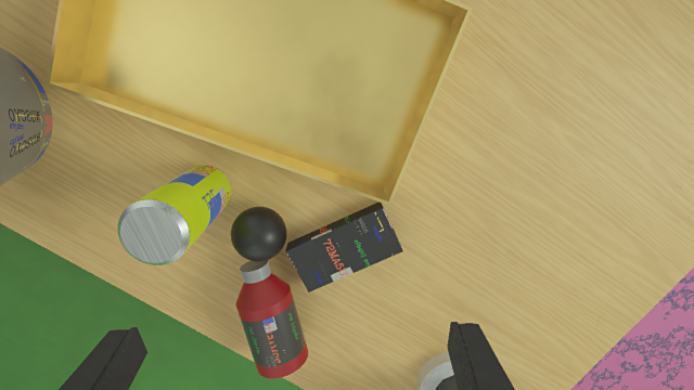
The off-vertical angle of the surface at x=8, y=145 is 8°.
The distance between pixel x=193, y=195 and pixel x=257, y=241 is 79 mm.
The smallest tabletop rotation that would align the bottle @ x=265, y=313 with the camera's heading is 7°.
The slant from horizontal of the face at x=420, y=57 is 0°.
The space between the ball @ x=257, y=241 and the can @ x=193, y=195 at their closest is 16 mm.
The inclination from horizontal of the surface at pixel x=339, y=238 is 0°.
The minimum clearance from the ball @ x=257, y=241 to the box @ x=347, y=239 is 6 mm.
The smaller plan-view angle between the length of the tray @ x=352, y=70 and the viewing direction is 65°.
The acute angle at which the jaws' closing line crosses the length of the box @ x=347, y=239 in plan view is 23°.
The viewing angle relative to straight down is 16°.
